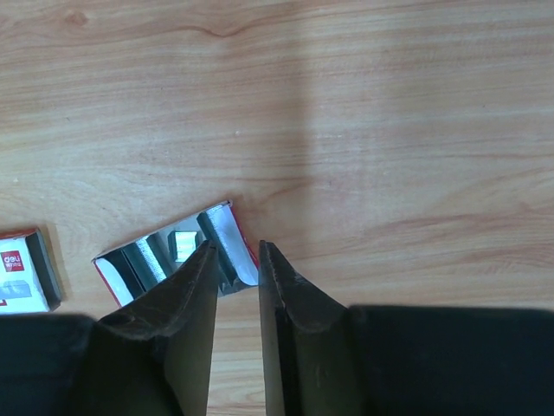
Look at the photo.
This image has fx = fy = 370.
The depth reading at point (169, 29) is 5.6 inches.
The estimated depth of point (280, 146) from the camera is 6.1 inches.
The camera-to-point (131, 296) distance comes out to 6.3 inches.
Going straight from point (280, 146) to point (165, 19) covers 2.7 inches.
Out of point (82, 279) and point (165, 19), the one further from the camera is point (82, 279).
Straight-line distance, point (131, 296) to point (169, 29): 4.5 inches.
